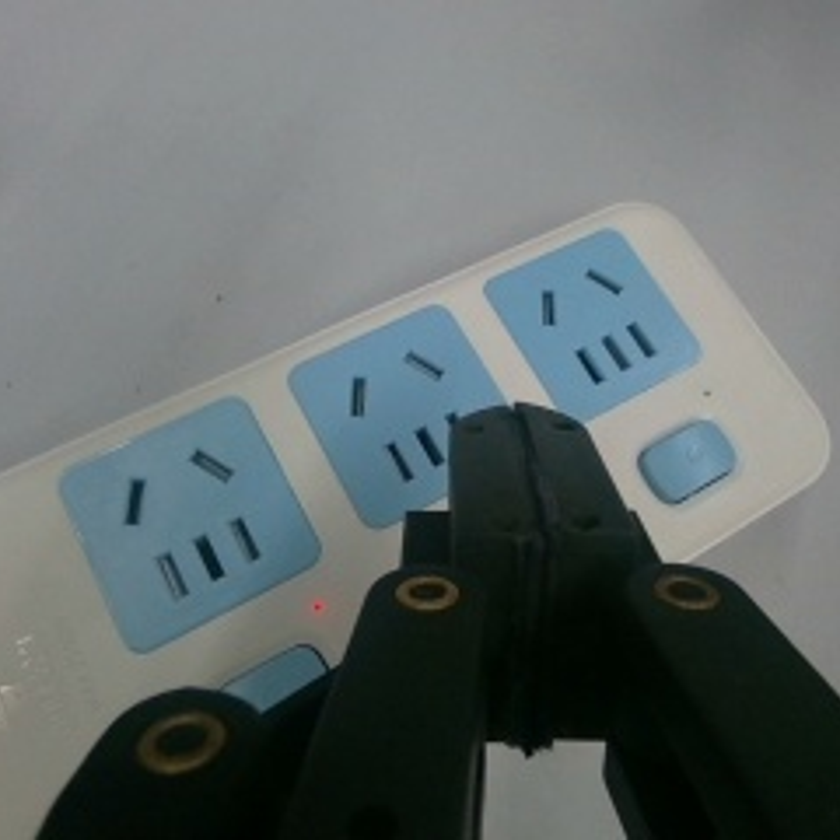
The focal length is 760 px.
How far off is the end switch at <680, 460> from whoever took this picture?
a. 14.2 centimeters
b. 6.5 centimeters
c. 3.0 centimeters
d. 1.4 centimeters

a. 14.2 centimeters

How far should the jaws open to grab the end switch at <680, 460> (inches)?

0.5 inches

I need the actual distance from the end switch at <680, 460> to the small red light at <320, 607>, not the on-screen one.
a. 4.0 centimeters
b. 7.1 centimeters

b. 7.1 centimeters

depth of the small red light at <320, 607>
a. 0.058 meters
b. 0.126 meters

b. 0.126 meters

